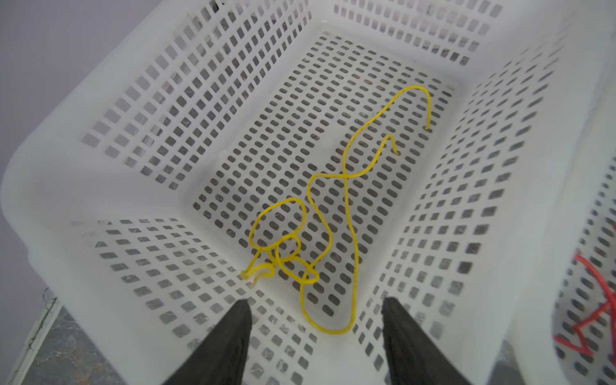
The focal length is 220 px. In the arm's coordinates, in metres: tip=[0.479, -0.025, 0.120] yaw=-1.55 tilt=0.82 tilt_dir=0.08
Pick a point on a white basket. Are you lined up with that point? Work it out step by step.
White basket: pixel (223, 106)
Going straight down, the gripper lands at: (317, 295)
Offset right in the picture: about -0.094 m
Offset up in the picture: about 0.172 m
Picture right, in the arm's axes = (cos(yaw), sin(yaw)) = (cos(-1.55), sin(-1.55)) = (0.021, -1.000)
Picture up, in the arm's axes = (-sin(yaw), cos(yaw)) = (1.000, 0.021)
Move = offset right * picture right + offset up * picture up = -0.094 * (0.021, -1.000) + 0.172 * (1.000, 0.021) = (0.170, 0.098) m
Goal = tip + move = (0.479, -0.025) + (0.170, 0.098) = (0.649, 0.073) m
Distance to move = sqrt(0.170^2 + 0.098^2) = 0.196 m
Lined up (within 0.02 m)? 0.196 >= 0.02, so no
